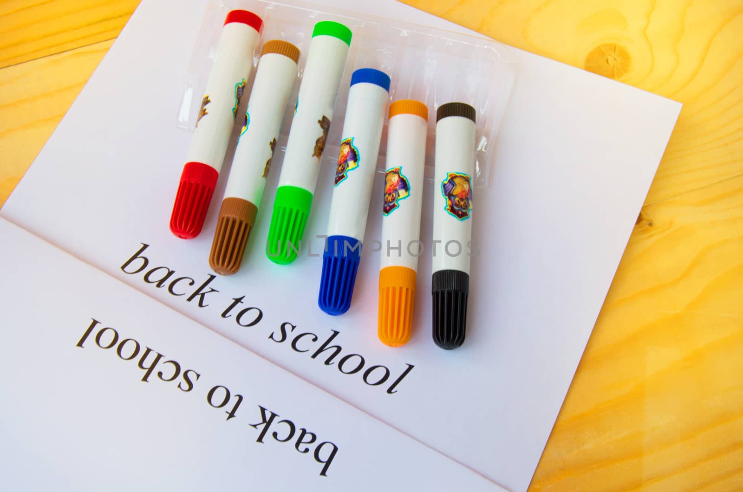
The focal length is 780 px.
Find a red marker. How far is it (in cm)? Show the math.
Position in the image: (215, 122)
Opposite edges: (184, 238), (246, 10)
Size in the image = √((246 - 184)² + (238 - 10)²) = 236 px
Physical size ≈ 9.3 cm
Depth = focal length × physical size / size in the image = 780 × 9.3 / 236 = 30.7 cm
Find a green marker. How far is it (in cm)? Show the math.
Position in the image: (306, 139)
Opposite edges: (279, 264), (335, 23)
Size in the image = √((335 - 279)² + (264 - 23)²) = 247 px
Physical size ≈ 9.6 cm
Depth = focal length × physical size / size in the image = 780 × 9.6 / 247 = 30.3 cm
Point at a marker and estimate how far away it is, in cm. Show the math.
Position in the image: (353, 186)
Opposite edges: (333, 313), (373, 68)
Size in the image = √((373 - 333)² + (313 - 68)²) = 248 px
Physical size ≈ 9.5 cm
Depth = focal length × physical size / size in the image = 780 × 9.5 / 248 = 29.9 cm
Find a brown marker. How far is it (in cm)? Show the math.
Position in the image: (253, 155)
Opposite edges: (220, 274), (284, 42)
Size in the image = √((284 - 220)² + (274 - 42)²) = 241 px
Physical size ≈ 9.3 cm
Depth = focal length × physical size / size in the image = 780 × 9.3 / 241 = 30.1 cm
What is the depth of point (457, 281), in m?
0.286
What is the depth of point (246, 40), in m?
0.320
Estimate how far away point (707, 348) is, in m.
0.299
